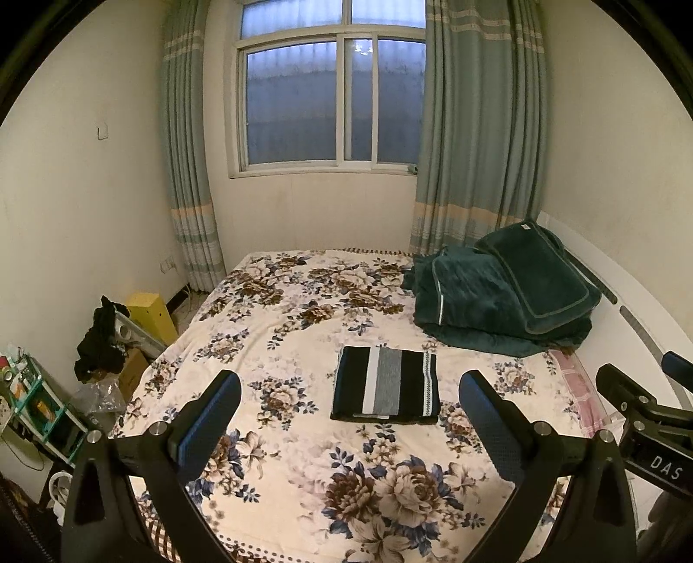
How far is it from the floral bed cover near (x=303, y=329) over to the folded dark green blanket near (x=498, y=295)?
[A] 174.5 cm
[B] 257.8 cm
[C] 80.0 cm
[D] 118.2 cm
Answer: C
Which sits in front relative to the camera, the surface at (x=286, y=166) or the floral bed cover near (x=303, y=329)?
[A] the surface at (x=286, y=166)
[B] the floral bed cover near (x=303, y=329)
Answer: B
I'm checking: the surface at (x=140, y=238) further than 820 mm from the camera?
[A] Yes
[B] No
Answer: A
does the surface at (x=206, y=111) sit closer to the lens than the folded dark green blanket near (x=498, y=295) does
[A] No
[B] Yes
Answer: A
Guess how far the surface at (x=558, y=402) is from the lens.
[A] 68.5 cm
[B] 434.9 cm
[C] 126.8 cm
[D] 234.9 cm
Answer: A
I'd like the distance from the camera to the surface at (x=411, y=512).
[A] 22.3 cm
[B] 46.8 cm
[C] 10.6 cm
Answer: B
